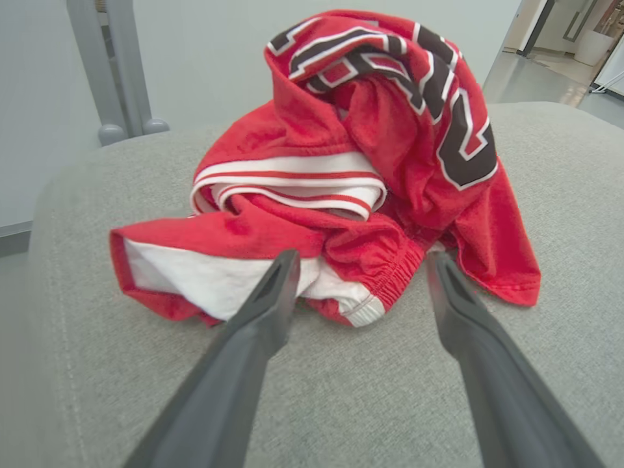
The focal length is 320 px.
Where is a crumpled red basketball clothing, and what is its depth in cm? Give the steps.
Pixel: (358, 163)
Opposite edges: (297, 24), (332, 319)
Size in pixels = sqrt((332 - 297)^2 + (319 - 24)^2) = 297 px
True size: about 15.3 cm
Distance from the camera = focal length * true size / size in pixels = 320 * 15.3 / 297 = 16.5 cm
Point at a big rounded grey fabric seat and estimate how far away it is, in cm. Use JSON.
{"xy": [585, 260], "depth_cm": 30.0}
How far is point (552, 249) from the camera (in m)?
0.299
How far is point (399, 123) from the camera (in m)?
0.173
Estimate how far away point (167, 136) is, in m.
0.327
